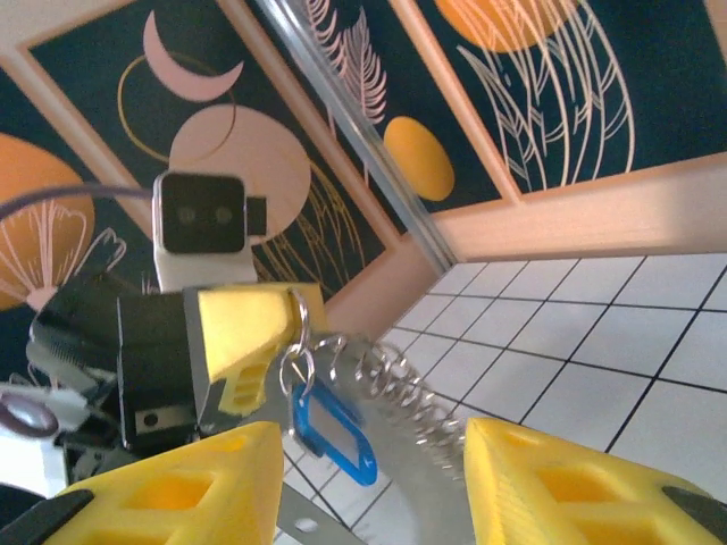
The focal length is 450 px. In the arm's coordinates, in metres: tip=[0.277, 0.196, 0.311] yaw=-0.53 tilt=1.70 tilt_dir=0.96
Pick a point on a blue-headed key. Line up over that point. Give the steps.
Blue-headed key: at (335, 437)
Where the gripper would land: below the image
Offset right in the image ~ -0.027 m
Offset up in the image ~ 0.043 m
Image right, in the arm's axes = (cos(yaw), sin(yaw)) = (cos(-0.53), sin(-0.53)) = (0.863, -0.506)
Image up, in the arm's axes = (-sin(yaw), cos(yaw)) = (0.506, 0.863)
Move = offset right * image right + offset up * image up = -0.027 * (0.863, -0.506) + 0.043 * (0.506, 0.863) = (-0.002, 0.051) m
Goal = tip + move = (0.277, 0.196) + (-0.002, 0.051) = (0.275, 0.247) m
Length of the move = sqrt((-0.002)**2 + 0.051**2) = 0.051 m
Lined up already (within 0.02 m)? 0.051 >= 0.02, so no
